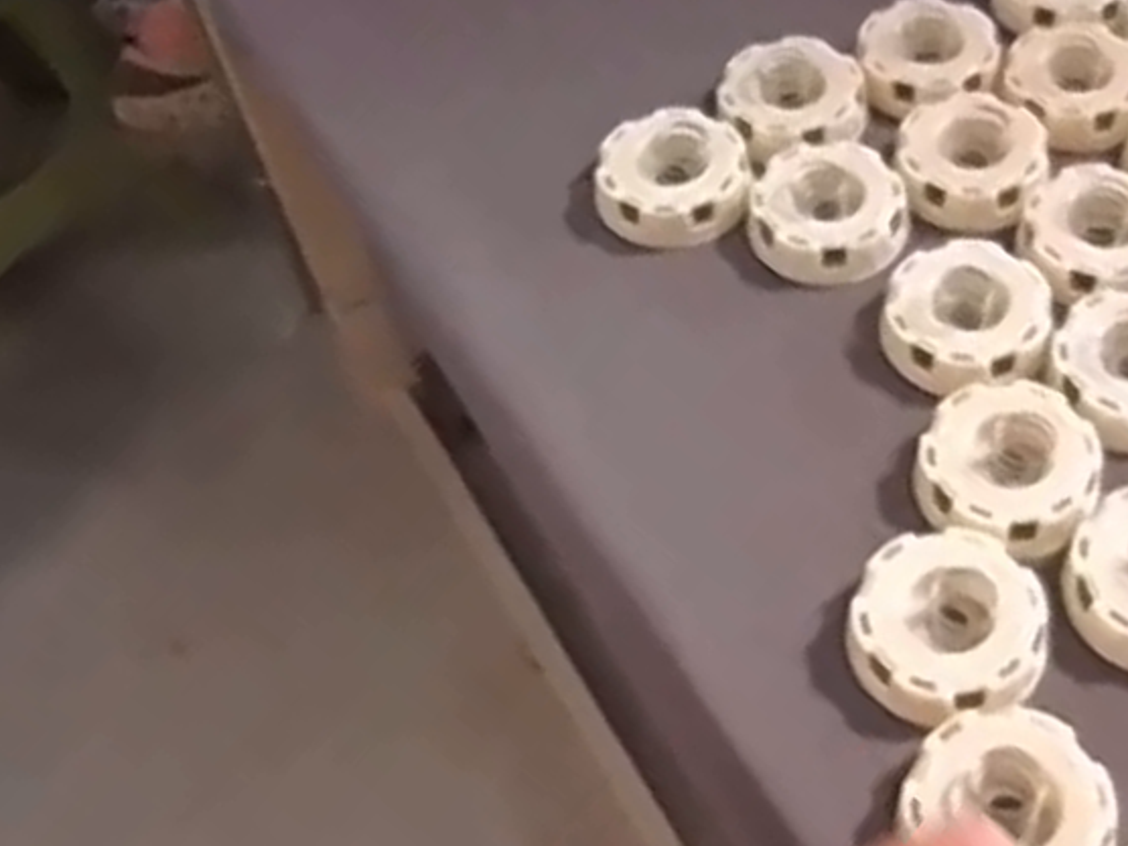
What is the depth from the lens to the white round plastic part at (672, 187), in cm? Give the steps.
Edges: (591, 178), (754, 178)
True span parallel to the image plane: about 7.1 cm
Span in pixels = 754 - 591 = 163 px
Focal length: about 1520 px
Distance from the camera = focal length * true span / span in pixels = 1520 * 7.1 / 163 = 66.2 cm
